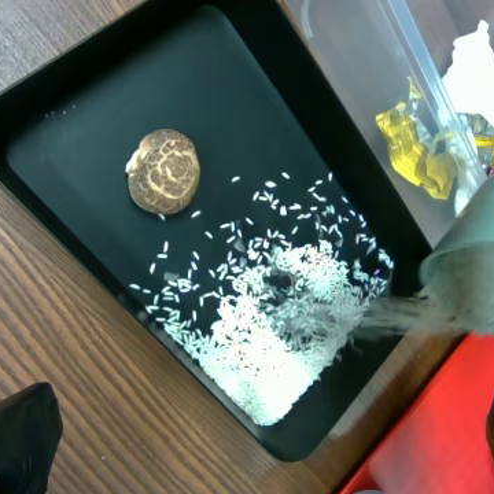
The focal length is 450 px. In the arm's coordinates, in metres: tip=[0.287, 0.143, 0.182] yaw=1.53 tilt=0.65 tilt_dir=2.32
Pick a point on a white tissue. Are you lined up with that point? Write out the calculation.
White tissue: at (486, 91)
Where the gripper would land if lowered vertically: (123, 300)
Gap right in the picture ≈ 0.273 m
Gap up in the picture ≈ 0.159 m
Picture right, in the arm's axes = (cos(yaw), sin(yaw)) = (cos(1.53), sin(1.53)) = (0.041, 0.999)
Picture up, in the arm's axes = (-sin(yaw), cos(yaw)) = (-0.999, 0.041)
Move = gap right × picture right + gap up × picture up = 0.273 × (0.041, 0.999) + 0.159 × (-0.999, 0.041) = (-0.148, 0.279) m
Target = tip + move = (0.287, 0.143) + (-0.148, 0.279) = (0.139, 0.422) m
Distance to move = √((-0.148)² + 0.279²) = 0.316 m
Lined up (within 0.02 m)? 0.316 ≥ 0.02, so no
